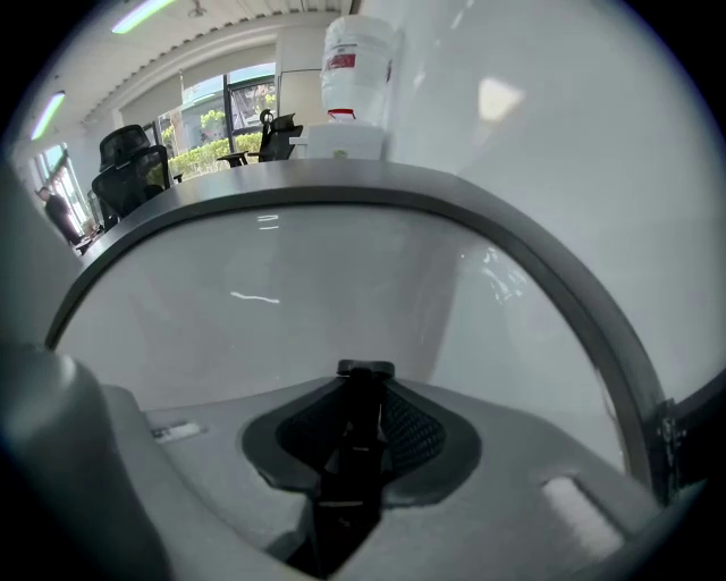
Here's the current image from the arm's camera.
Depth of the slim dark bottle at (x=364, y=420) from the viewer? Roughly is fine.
About 10 centimetres.
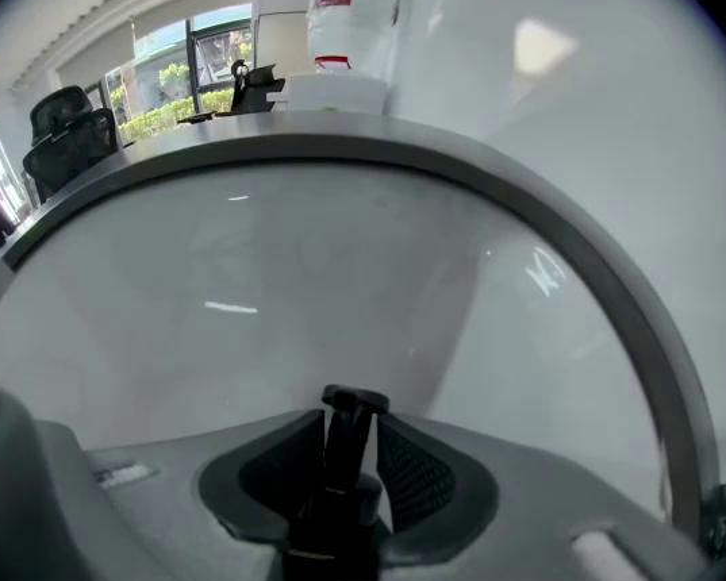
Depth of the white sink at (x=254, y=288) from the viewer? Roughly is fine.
About 8 centimetres.
